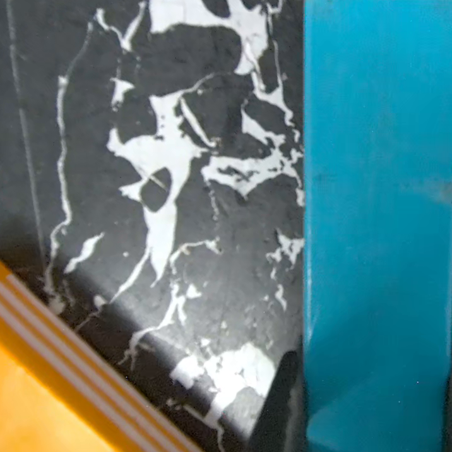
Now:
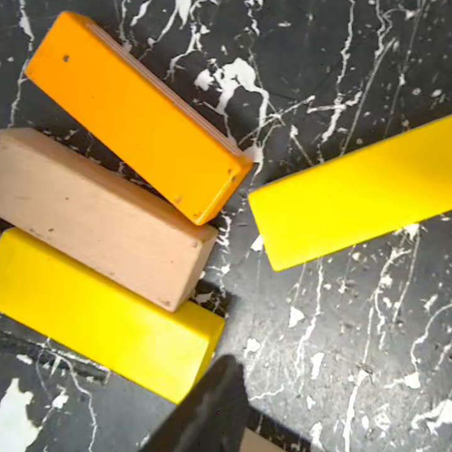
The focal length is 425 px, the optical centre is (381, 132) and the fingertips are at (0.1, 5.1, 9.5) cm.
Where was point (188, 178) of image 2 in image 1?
out of view
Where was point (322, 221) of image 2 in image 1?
out of view
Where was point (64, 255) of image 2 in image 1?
out of view
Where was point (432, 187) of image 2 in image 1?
out of view
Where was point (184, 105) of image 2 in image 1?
[149, 414]
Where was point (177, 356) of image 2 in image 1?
out of view
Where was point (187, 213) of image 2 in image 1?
out of view
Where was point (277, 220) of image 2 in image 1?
out of view
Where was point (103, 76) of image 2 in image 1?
out of view
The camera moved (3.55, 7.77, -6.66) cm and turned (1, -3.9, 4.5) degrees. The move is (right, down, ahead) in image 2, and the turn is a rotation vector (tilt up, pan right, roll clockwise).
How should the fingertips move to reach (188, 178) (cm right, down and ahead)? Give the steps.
Match in image 1: out of view, so can't triangulate
Depth by eye ≈ 15.7 cm
Right of the camera = (x - centre x) * depth / focal length = (188 - 381) * 15.7 / 425 = -7.1 cm
Down from the camera = (y - centre y) * depth / focal length = (178 - 132) * 15.7 / 425 = 1.7 cm
From the fingertips = (right, down, depth) - fingertips = (-7.1, 1.7, 15.7) - (0.1, 5.1, 9.5) = (-7.2, -3.4, 6.2) cm
If I closed now, would that point be between the fingertips? no
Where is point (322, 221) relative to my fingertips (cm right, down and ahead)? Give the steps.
Match in image 1: out of view, so can't triangulate
Depth by eye ≈ 15.4 cm
Right of the camera ≈ -2.1 cm
Down from the camera ≈ 3.0 cm
From the fingertips = (right, down, depth) - fingertips = (-2.1, 3.0, 15.4) - (0.1, 5.1, 9.5) = (-2.2, -2.1, 5.9) cm
If I closed now, would that point be between the fingertips? no
